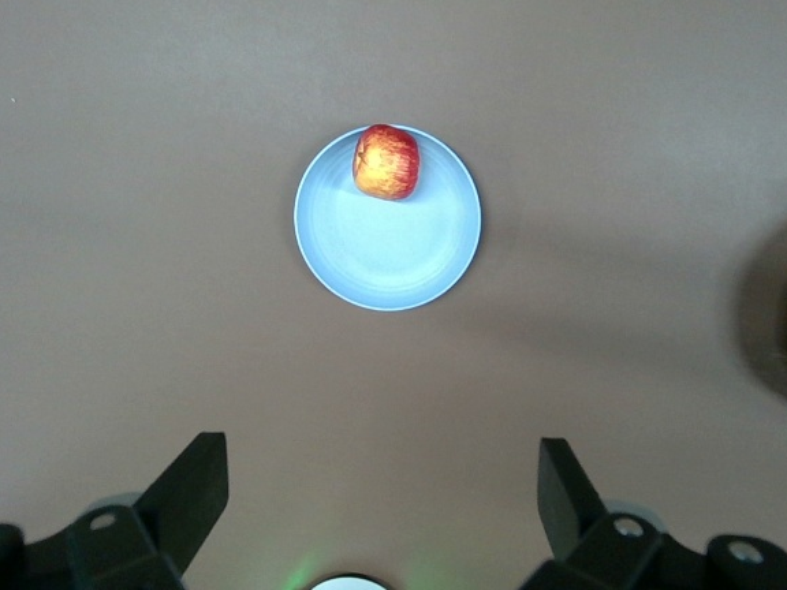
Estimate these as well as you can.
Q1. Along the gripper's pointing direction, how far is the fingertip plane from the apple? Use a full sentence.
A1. The fingertips would draw even with the apple after a forward move of 0.364 metres.

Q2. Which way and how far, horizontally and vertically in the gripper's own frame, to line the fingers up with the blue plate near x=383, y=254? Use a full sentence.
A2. The sideways and vertical offset from the gripper's axis to the blue plate near x=383, y=254 is 0.028 metres left and 0.040 metres up.

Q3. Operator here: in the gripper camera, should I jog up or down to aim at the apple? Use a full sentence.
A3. For the jaws to point directly at the apple, the camera frame direction is up.

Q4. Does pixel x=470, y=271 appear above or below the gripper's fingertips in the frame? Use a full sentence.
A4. Pixel x=470, y=271 appears above the gripper's fingertips in the frame.

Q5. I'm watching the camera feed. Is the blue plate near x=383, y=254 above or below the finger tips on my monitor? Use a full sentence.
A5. In the photo, the blue plate near x=383, y=254 is above the finger tips.

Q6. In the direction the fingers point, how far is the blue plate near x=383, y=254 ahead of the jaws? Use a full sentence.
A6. For the fingertips to be even with the blue plate near x=383, y=254, the arm must advance 0.439 metres.

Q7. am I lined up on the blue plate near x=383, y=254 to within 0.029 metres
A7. nope

